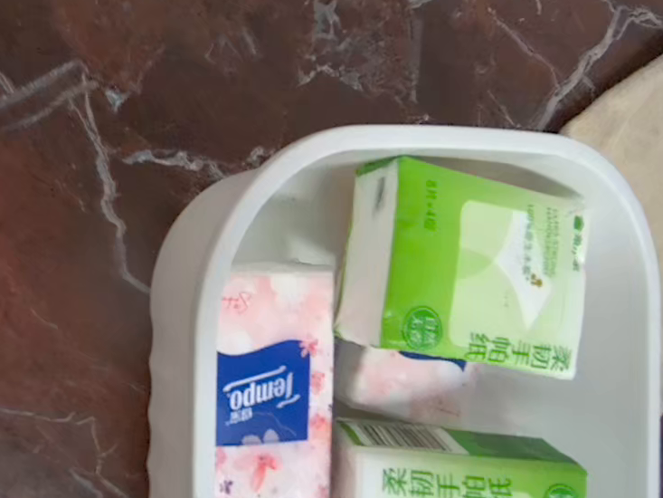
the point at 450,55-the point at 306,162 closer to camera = point at 306,162
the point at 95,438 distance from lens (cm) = 19.4
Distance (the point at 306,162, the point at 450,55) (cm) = 13.9
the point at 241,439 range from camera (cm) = 19.1
